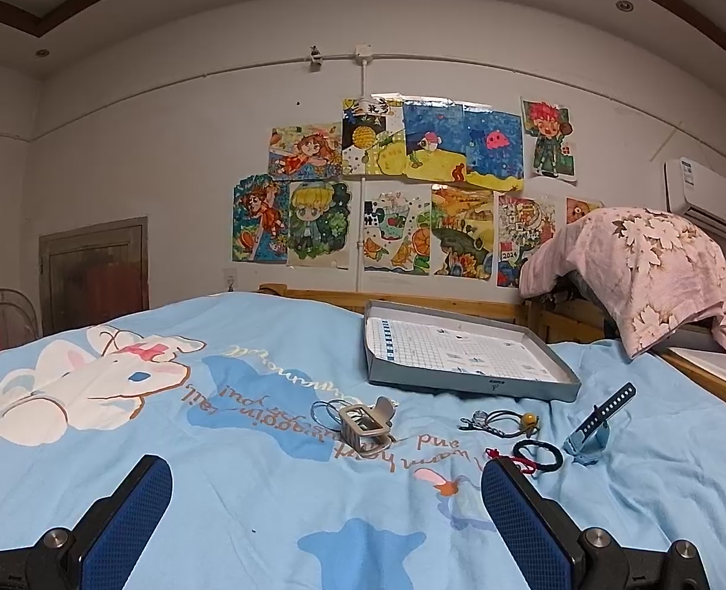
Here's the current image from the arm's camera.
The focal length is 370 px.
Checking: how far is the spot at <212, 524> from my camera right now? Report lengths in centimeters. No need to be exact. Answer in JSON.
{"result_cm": 19}

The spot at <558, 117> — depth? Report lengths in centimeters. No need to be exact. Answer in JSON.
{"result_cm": 135}

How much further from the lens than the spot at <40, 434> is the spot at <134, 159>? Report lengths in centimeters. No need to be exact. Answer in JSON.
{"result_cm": 133}

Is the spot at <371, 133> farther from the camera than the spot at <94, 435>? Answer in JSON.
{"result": true}

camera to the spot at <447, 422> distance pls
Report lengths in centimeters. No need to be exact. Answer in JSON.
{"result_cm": 42}

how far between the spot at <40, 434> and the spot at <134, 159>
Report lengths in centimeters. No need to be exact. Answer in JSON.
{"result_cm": 178}

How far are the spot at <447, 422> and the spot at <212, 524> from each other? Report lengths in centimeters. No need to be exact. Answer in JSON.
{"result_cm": 31}

